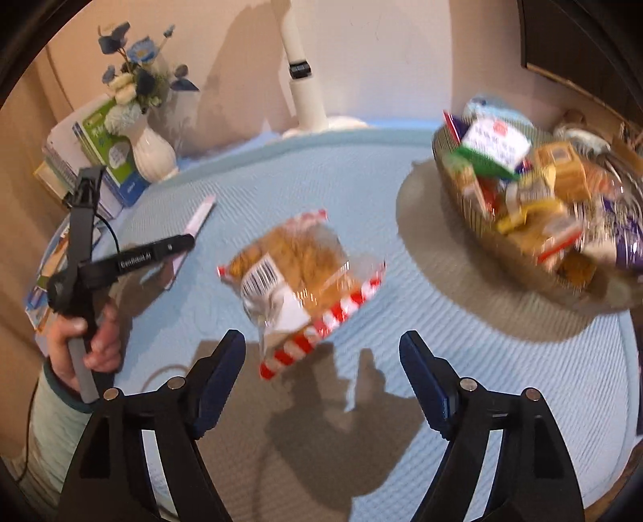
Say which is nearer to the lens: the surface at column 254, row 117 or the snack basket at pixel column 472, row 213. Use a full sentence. Weighing the surface at column 254, row 117 against the snack basket at pixel column 472, row 213 for camera distance, the nearer is the snack basket at pixel column 472, row 213.
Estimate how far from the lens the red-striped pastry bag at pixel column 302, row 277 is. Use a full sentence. The red-striped pastry bag at pixel column 302, row 277 lies at roughly 15.1cm from the camera.
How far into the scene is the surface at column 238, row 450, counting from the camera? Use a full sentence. The range from the camera to the surface at column 238, row 450 is 13.4cm.
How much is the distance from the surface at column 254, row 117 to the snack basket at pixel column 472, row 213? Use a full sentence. Taking depth into account, the surface at column 254, row 117 and the snack basket at pixel column 472, row 213 are 46.9cm apart.
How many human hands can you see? There is one human hand in view.
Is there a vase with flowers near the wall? Yes, a white one.
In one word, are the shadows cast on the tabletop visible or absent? Visible
